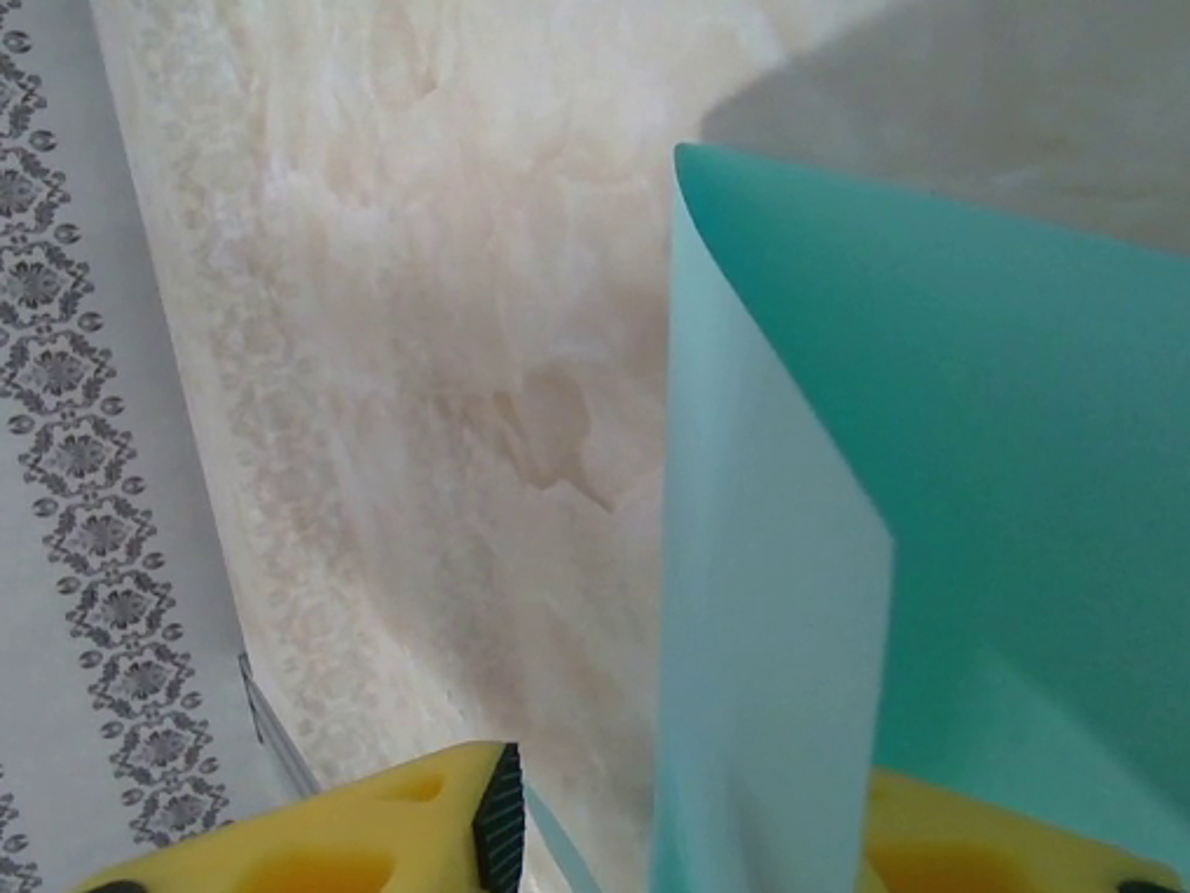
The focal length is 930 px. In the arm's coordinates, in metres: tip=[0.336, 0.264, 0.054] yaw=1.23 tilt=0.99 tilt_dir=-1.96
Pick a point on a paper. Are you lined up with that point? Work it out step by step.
Paper: at (1048, 523)
Spot straight below the gripper: (910, 649)
Offset right in the picture ≈ 0.014 m
Offset up in the picture ≈ 0.024 m
Picture right, in the arm's axes = (cos(yaw), sin(yaw)) = (cos(1.23), sin(1.23)) = (0.334, 0.942)
Picture up, in the arm's axes = (-sin(yaw), cos(yaw)) = (-0.942, 0.334)
Move = offset right · picture right + offset up · picture up = 0.014 · (0.334, 0.942) + 0.024 · (-0.942, 0.334) = (-0.018, 0.021) m
New position = tip + move = (0.336, 0.264) + (-0.018, 0.021) = (0.318, 0.285) m
Length of the move = √((-0.018)² + 0.021²) = 0.028 m
Lined up (within 0.02 m)? 0.028 ≥ 0.02, so no
